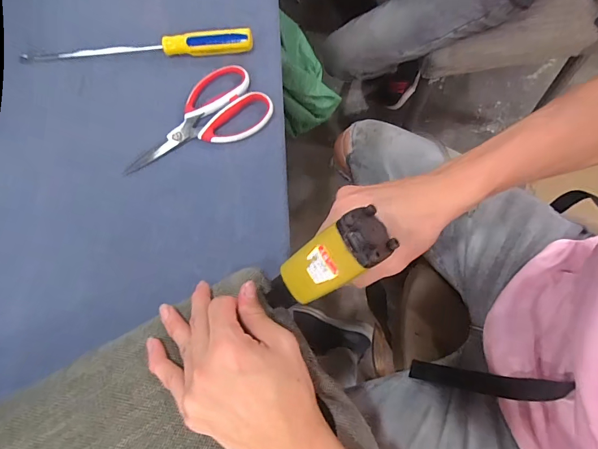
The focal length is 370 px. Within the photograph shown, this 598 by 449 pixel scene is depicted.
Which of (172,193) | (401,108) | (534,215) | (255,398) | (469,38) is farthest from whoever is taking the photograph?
(401,108)

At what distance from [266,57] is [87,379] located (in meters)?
0.411

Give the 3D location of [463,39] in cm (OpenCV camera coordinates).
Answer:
(37.5, -42.3, 85.5)

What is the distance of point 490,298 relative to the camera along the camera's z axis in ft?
1.537

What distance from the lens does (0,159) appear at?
0.447 meters

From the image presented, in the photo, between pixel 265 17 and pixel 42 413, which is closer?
pixel 42 413

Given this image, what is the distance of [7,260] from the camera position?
1.346 feet

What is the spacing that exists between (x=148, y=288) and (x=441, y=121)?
1.240m

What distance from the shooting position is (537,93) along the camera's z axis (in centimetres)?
127.8

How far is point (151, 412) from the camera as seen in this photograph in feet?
0.993

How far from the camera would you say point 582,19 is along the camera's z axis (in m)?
0.884

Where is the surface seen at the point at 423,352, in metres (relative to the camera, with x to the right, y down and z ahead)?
(0.181, 0.186, 0.544)

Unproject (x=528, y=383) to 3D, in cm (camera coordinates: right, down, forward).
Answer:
(23.5, 16.2, 38.2)

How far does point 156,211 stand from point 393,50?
66.7cm

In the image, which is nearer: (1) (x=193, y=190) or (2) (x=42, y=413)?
(2) (x=42, y=413)

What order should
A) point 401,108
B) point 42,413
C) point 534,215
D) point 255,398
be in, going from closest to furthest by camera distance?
point 255,398 → point 42,413 → point 534,215 → point 401,108

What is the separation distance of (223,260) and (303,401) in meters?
0.177

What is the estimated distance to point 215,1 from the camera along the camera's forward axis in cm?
49.6

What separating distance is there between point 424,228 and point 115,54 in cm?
44.4

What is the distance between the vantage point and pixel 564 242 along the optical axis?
0.457 meters

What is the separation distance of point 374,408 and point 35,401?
38.0cm

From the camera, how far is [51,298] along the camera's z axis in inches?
15.46

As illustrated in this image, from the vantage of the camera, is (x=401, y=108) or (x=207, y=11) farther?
(x=401, y=108)
